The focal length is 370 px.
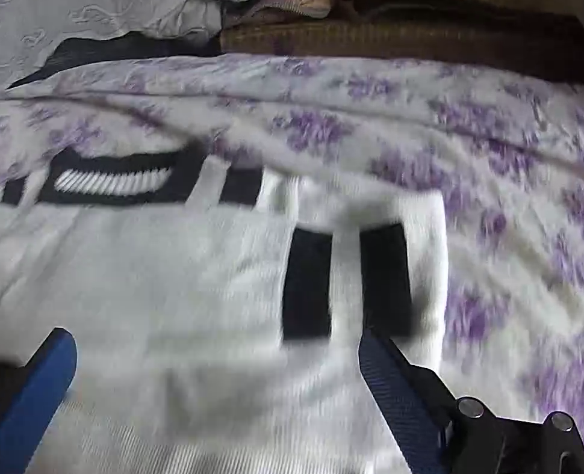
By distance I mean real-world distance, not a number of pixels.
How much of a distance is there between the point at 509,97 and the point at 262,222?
266 millimetres

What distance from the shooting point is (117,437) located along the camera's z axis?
0.134m

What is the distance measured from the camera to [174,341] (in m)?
0.163

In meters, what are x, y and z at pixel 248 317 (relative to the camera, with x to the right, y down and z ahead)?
(-0.020, 0.038, 0.173)

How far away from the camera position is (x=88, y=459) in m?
0.124

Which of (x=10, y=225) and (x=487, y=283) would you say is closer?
(x=487, y=283)

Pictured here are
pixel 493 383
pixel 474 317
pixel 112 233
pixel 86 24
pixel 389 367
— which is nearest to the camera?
pixel 389 367

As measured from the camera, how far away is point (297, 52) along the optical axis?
48.4 cm

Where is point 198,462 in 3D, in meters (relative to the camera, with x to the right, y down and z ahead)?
(-0.034, 0.092, 0.129)

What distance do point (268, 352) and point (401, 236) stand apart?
9.1 cm

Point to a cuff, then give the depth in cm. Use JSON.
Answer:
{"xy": [344, 283], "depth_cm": 18.5}

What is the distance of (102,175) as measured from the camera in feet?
0.910

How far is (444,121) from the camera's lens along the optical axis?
0.871ft

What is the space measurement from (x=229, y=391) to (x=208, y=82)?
0.270 m

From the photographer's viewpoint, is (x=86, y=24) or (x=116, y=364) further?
(x=86, y=24)

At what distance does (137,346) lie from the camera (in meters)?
0.160

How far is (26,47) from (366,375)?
0.684m

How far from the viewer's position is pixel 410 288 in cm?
18.4
